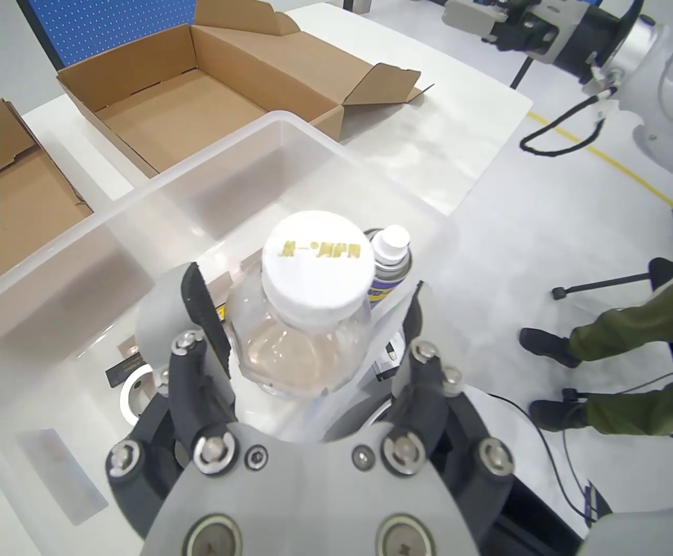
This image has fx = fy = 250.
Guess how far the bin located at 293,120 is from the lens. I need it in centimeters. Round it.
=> About 22 cm from the camera.
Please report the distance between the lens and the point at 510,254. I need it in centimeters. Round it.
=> I'd say 125 cm.
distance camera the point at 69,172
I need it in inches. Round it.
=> Looks like 12 in.
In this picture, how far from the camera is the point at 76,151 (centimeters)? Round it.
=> The camera is 31 cm from the point at 76,151.
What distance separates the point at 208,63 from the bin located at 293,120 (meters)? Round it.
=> My estimate is 0.31 m.
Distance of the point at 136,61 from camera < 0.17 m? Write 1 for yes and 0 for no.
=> 0
